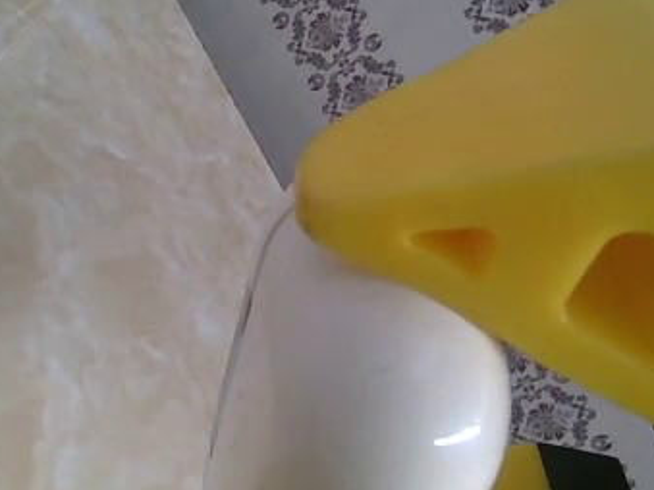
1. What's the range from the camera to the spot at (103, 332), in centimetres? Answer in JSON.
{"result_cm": 33}
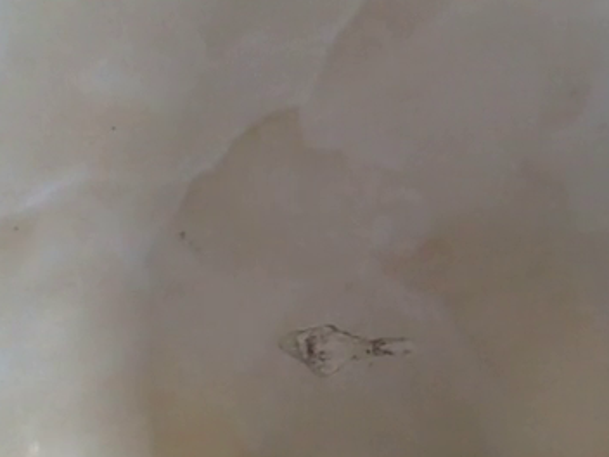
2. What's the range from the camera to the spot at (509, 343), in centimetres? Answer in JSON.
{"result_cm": 8}
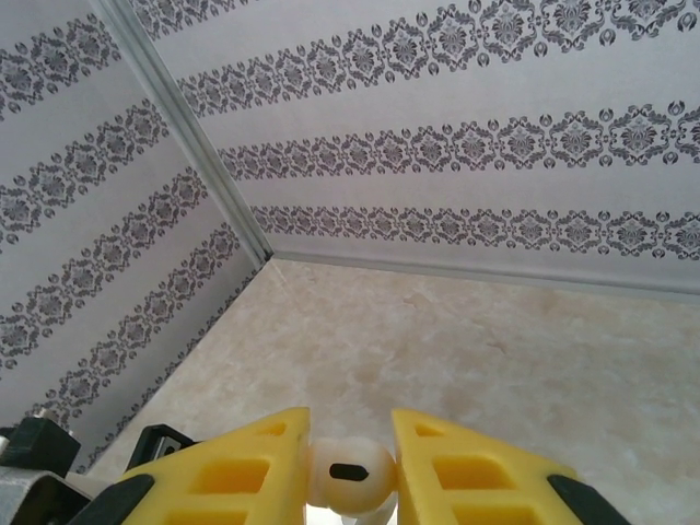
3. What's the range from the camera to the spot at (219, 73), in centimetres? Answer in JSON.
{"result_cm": 68}
